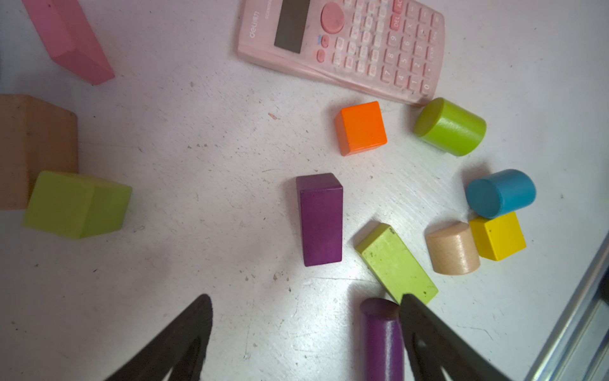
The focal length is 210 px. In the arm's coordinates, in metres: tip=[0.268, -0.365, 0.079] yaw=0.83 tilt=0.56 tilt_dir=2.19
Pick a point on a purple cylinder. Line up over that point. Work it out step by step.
Purple cylinder: at (383, 340)
Going straight down, the gripper lands at: (294, 267)
Gap right in the picture ≈ 0.056 m
Gap up in the picture ≈ -0.039 m
Picture right, in the arm's axes = (cos(yaw), sin(yaw)) = (cos(0.83), sin(0.83)) = (0.675, 0.738)
Picture up, in the arm's axes = (-sin(yaw), cos(yaw)) = (-0.738, 0.675)
Move = gap right × picture right + gap up × picture up = 0.056 × (0.675, 0.738) + (-0.039) × (-0.738, 0.675) = (0.067, 0.015) m
New position = tip + move = (0.268, -0.365) + (0.067, 0.015) = (0.335, -0.350) m
Distance to move = √(0.067² + 0.015²) = 0.069 m
Lined up before the move (within 0.02 m)? 0.069 ≥ 0.02, so no
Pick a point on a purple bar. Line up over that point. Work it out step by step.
Purple bar: at (319, 219)
Going straight down, the gripper lands at: (294, 267)
Gap right in the picture ≈ 0.016 m
Gap up in the picture ≈ 0.034 m
Picture right, in the arm's axes = (cos(yaw), sin(yaw)) = (cos(0.83), sin(0.83)) = (0.675, 0.738)
Picture up, in the arm's axes = (-sin(yaw), cos(yaw)) = (-0.738, 0.675)
Move = gap right × picture right + gap up × picture up = 0.016 × (0.675, 0.738) + 0.034 × (-0.738, 0.675) = (-0.014, 0.035) m
New position = tip + move = (0.268, -0.365) + (-0.014, 0.035) = (0.254, -0.330) m
Distance to move = √((-0.014)² + 0.035²) = 0.038 m
Lined up before the move (within 0.02 m)? 0.038 ≥ 0.02, so no
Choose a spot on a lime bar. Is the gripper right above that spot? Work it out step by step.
Lime bar: at (397, 262)
Going straight down, the gripper lands at: (294, 267)
Gap right in the picture ≈ 0.072 m
Gap up in the picture ≈ 0.005 m
Picture right, in the arm's axes = (cos(yaw), sin(yaw)) = (cos(0.83), sin(0.83)) = (0.675, 0.738)
Picture up, in the arm's axes = (-sin(yaw), cos(yaw)) = (-0.738, 0.675)
Move = gap right × picture right + gap up × picture up = 0.072 × (0.675, 0.738) + 0.005 × (-0.738, 0.675) = (0.045, 0.057) m
New position = tip + move = (0.268, -0.365) + (0.045, 0.057) = (0.313, -0.308) m
Distance to move = √(0.045² + 0.057²) = 0.073 m
Lined up (within 0.02 m)? 0.073 ≥ 0.02, so no
